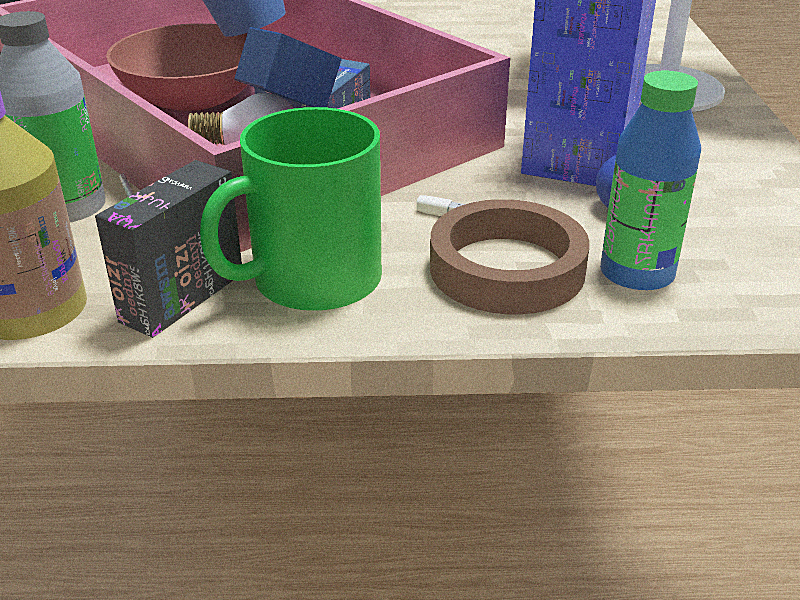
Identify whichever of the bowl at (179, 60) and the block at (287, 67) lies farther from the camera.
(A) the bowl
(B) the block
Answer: A
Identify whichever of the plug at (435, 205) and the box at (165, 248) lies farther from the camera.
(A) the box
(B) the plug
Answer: B
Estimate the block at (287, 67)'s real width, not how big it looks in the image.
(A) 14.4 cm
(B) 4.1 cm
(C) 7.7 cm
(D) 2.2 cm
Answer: B
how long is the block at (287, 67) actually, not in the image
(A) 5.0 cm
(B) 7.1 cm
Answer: B
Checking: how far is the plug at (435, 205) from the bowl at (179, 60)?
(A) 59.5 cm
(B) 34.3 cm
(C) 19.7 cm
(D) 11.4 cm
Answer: B
